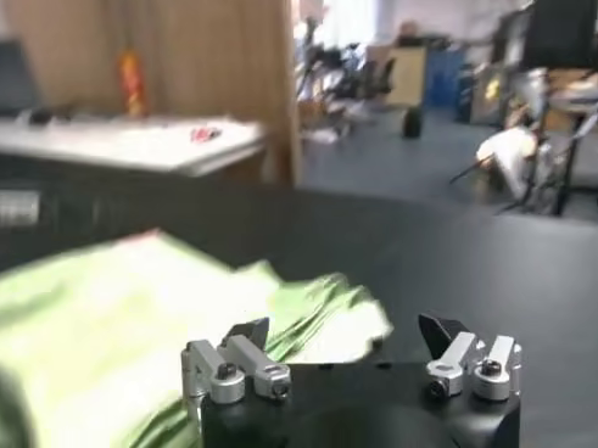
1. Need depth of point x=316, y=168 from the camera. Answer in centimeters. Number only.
420.5
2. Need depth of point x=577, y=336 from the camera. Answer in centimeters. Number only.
31.6
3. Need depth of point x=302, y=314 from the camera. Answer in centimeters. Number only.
35.7
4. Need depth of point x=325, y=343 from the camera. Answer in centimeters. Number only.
32.7
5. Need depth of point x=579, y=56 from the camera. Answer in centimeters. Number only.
166.7
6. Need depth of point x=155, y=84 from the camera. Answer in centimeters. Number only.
159.8
